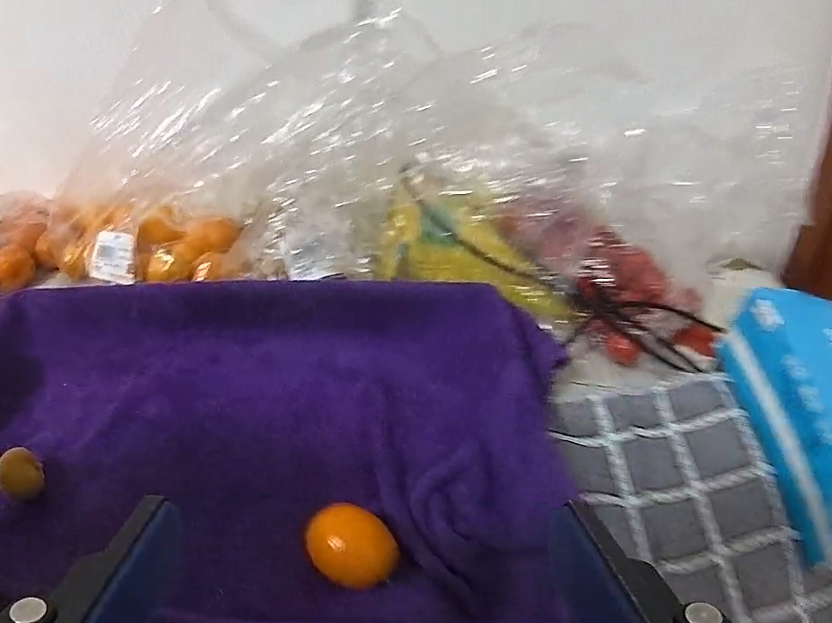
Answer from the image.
Is the orange located at (353,547) less than 6.6 centimeters in width? Yes or no? -> yes
Is the purple towel located at (258,403) located up or down from the orange located at (353,547), as seen in the picture? -> up
If the purple towel located at (258,403) were pushed to the orange located at (353,547), would it move closer to the viewer or farther from the viewer? -> closer
